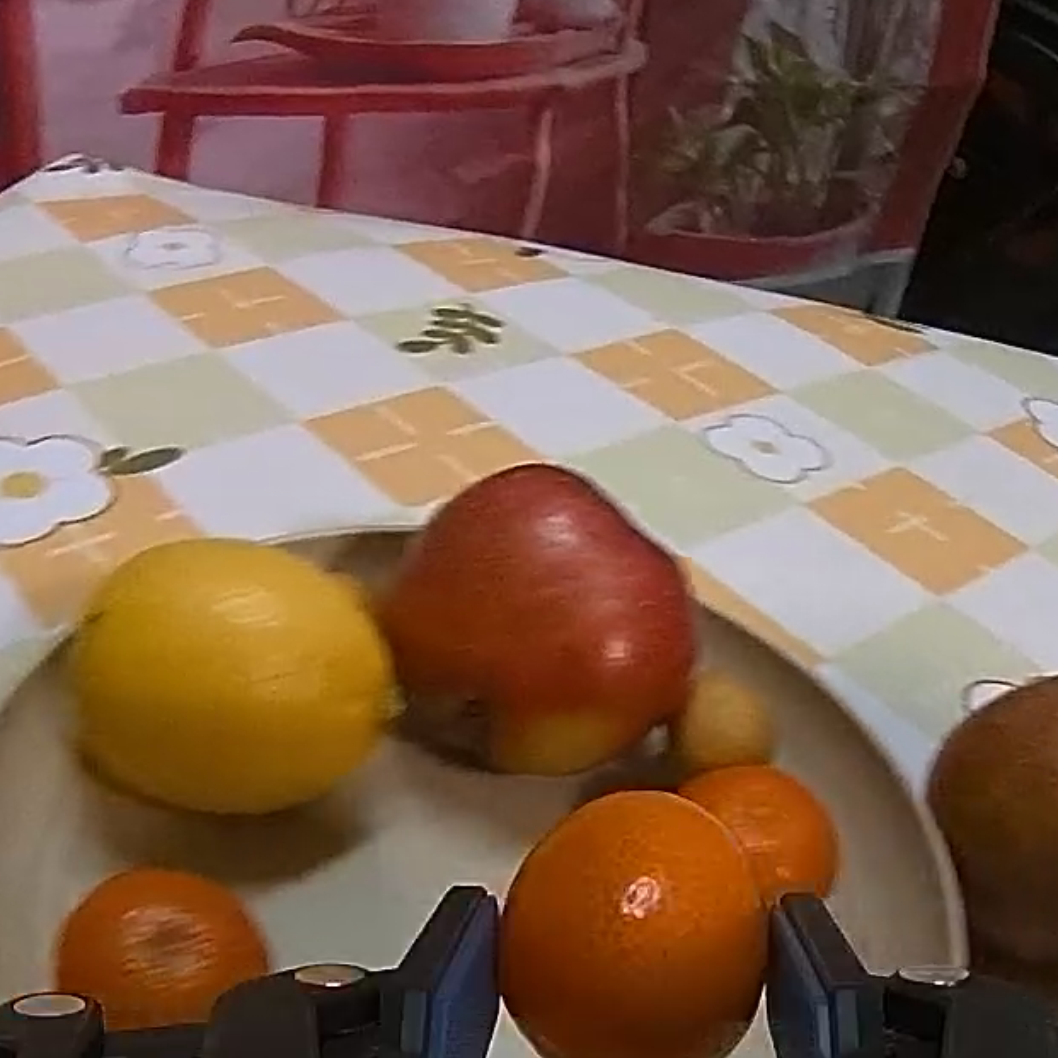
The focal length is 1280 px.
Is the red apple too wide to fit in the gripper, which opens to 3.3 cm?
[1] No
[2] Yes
[2]

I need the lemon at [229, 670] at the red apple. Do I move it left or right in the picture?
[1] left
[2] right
[2]

